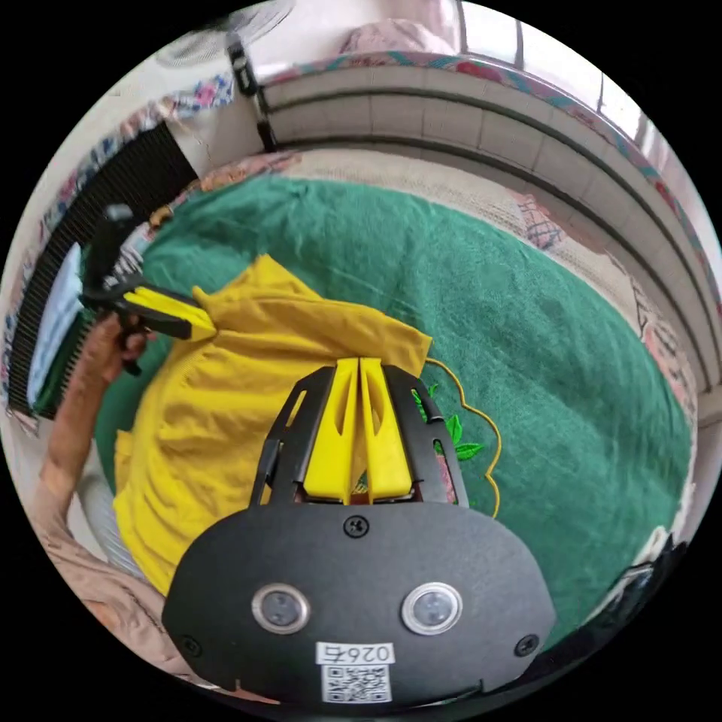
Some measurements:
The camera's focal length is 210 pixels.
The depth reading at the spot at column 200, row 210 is 40 centimeters.
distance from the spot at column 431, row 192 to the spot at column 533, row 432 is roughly 45 centimeters
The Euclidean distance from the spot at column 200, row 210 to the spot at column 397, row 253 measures 63 centimeters.
